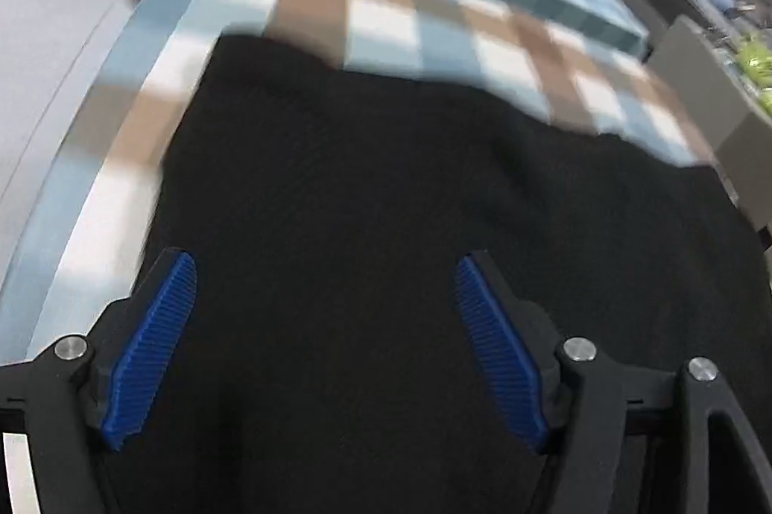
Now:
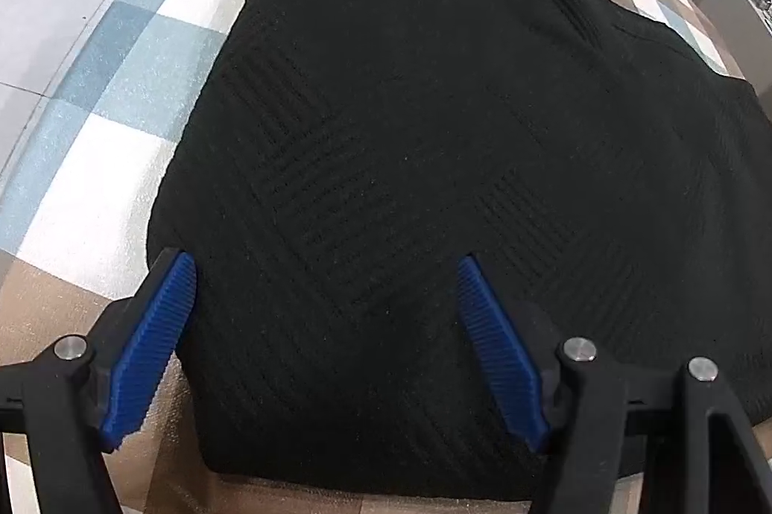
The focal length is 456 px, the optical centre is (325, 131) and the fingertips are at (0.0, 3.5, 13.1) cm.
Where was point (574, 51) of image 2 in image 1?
[513, 225]
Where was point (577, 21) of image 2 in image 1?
[519, 176]
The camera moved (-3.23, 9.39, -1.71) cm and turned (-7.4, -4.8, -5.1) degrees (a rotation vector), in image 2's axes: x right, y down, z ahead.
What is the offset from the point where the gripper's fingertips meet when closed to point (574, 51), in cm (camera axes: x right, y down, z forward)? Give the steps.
In image 1: (513, 225)
Lens distortion: too large to triangulate
Depth ≈ 25.6 cm
Right of the camera ≈ 15.8 cm
Down from the camera ≈ -5.1 cm
From the fingertips = (right, down, depth) − fingertips = (15.8, -5.1, 25.6) − (0.0, 3.5, 13.1) = (15.8, -8.6, 12.5) cm
Between the fingers? no
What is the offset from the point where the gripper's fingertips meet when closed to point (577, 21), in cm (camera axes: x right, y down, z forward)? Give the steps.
In image 1: (519, 176)
Lens distortion: too large to triangulate
Depth ≈ 27.9 cm
Right of the camera ≈ 17.8 cm
Down from the camera ≈ -7.8 cm
From the fingertips = (right, down, depth) − fingertips = (17.8, -7.8, 27.9) − (0.0, 3.5, 13.1) = (17.8, -11.3, 14.8) cm
Between the fingers? no
